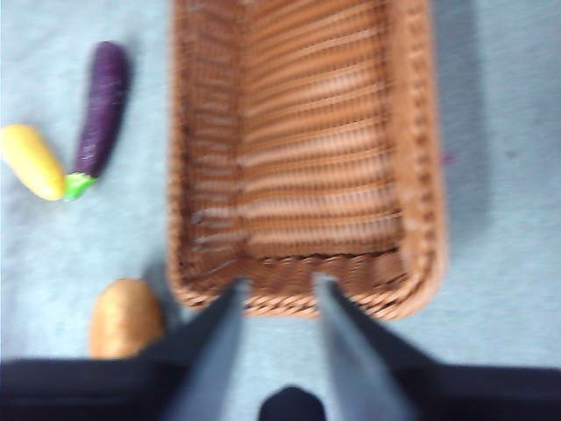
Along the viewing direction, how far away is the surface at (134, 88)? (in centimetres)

42.8 cm.

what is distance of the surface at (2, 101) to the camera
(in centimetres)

56.8 cm.

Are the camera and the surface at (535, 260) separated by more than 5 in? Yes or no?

Yes.

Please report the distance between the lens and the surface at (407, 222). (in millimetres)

232 mm.

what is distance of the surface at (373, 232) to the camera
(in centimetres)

28.1 cm.

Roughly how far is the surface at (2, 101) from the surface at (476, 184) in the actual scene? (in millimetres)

632 mm.

